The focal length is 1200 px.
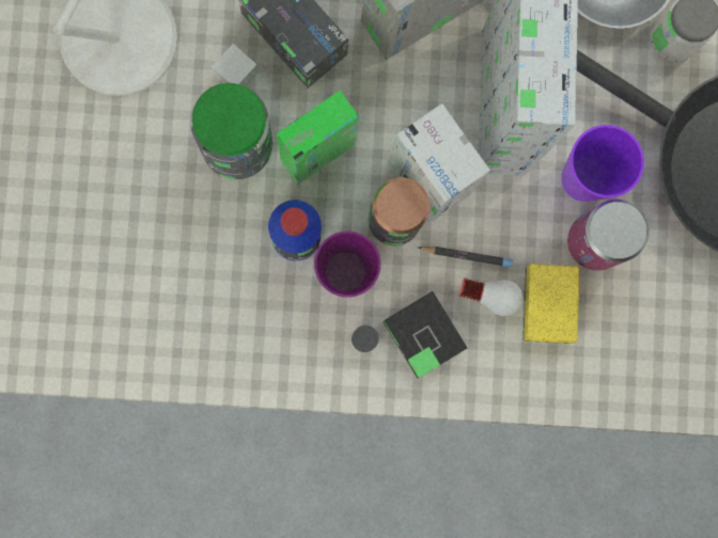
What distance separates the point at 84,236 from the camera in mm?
1473

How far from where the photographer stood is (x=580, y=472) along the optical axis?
2336 millimetres

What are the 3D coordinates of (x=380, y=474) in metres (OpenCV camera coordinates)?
(0.043, 0.399, 2.321)

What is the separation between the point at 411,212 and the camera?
1368 mm

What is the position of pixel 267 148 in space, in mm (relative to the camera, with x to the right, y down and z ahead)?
(-109, -143, 1424)

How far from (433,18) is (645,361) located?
0.496 meters

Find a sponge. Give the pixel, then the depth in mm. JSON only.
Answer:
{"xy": [551, 303], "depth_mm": 1453}

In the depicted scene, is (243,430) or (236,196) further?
(243,430)

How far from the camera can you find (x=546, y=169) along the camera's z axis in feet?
4.932

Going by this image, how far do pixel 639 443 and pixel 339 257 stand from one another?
1.099m

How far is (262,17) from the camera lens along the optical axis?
1.436m

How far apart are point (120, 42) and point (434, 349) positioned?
0.543 meters

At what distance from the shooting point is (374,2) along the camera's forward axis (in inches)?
54.55

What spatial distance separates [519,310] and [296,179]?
32.0cm

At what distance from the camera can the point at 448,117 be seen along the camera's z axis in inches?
52.30

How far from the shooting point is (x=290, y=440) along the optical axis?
2321 mm

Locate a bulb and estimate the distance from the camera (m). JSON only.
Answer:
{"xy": [494, 295], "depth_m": 1.446}

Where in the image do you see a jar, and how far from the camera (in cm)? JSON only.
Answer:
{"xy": [232, 130], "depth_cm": 134.0}
